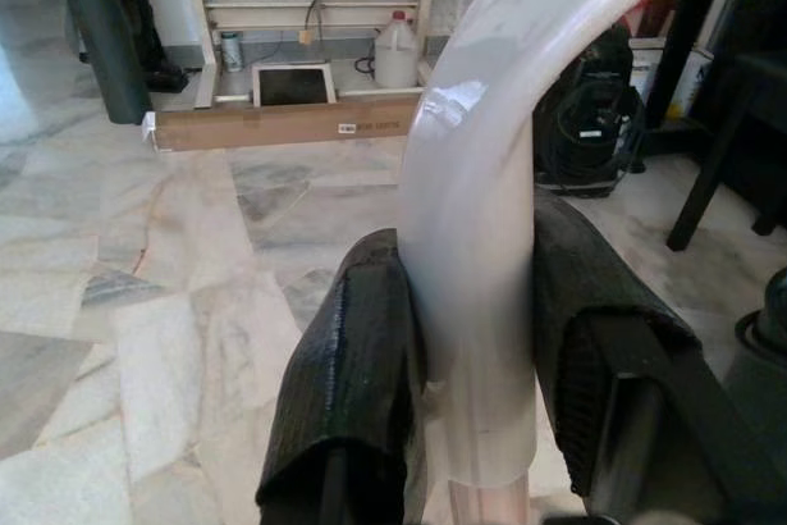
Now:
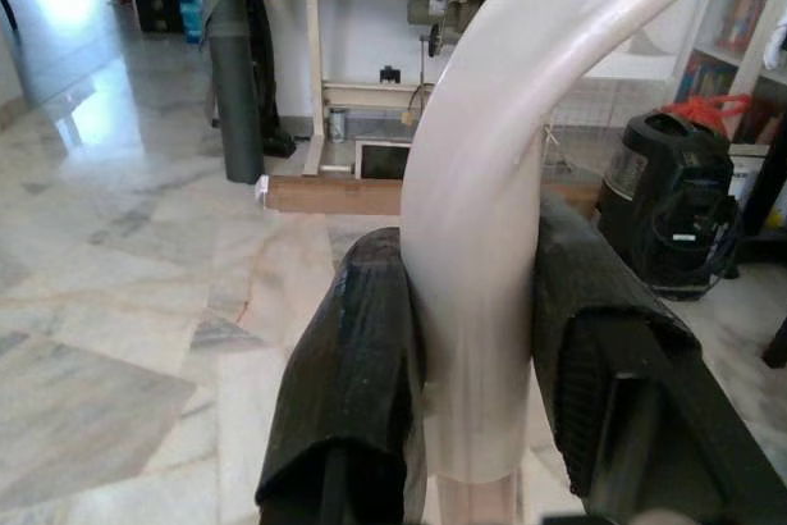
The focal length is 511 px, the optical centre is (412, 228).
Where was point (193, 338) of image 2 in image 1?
[84, 295]
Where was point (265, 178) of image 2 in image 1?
[151, 115]
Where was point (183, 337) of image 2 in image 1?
[72, 295]
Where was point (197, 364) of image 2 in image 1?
[91, 321]
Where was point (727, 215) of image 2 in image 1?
[629, 107]
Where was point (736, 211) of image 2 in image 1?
[637, 103]
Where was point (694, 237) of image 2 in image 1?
[599, 133]
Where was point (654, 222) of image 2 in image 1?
[560, 119]
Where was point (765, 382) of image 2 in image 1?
[669, 265]
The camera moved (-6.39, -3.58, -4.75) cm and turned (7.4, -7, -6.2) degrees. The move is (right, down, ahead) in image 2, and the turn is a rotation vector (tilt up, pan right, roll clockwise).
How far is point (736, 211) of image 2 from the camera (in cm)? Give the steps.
In image 1: (637, 103)
Lens distortion: small
With the camera's turn undone = (637, 103) rotated by (-7.4, 7, 6.2) degrees = (720, 195)
Shift in x = 720 - 736 = -16 px
Pixels from centre = 720 - 412 = 308 px
Depth = (focal length * move right - pixels from centre * move ahead) / shift = (511 * (-6.39) - 308 * (-4.75)) / (-16) = (-3265.29 - (-1463)) / (-16) = -1802.29 / (-16) = 112.6 cm
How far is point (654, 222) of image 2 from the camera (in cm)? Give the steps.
In image 1: (560, 119)
Lens distortion: small
With the camera's turn undone = (560, 119) rotated by (-7.4, 7, 6.2) degrees = (635, 204)
Shift in x = 635 - 654 = -19 px
Pixels from centre = 635 - 412 = 223 px
Depth = (focal length * move right - pixels from centre * move ahead) / shift = (511 * (-6.39) - 223 * (-4.75)) / (-19) = (-3265.29 - (-1059.25)) / (-19) = -2206.04 / (-19) = 116.1 cm
